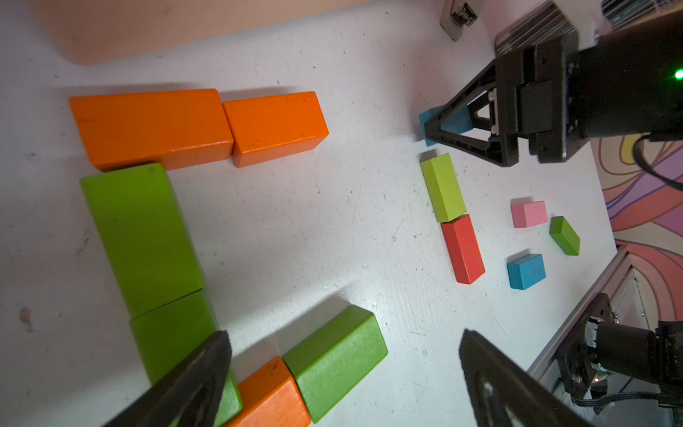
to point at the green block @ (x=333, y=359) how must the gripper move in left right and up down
Left: 0.005 m, down: 0.049 m.
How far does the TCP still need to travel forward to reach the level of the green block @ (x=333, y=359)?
0.026 m.
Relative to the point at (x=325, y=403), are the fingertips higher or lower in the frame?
Higher.
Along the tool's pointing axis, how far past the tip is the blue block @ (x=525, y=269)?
0.160 m.
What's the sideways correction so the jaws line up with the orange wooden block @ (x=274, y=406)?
Left: 0.035 m.
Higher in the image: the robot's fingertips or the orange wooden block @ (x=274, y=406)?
The robot's fingertips.
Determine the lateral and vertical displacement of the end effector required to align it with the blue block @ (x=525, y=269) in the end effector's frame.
Right: 0.217 m, down: 0.098 m.
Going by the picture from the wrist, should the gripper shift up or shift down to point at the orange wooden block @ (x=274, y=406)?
Down.
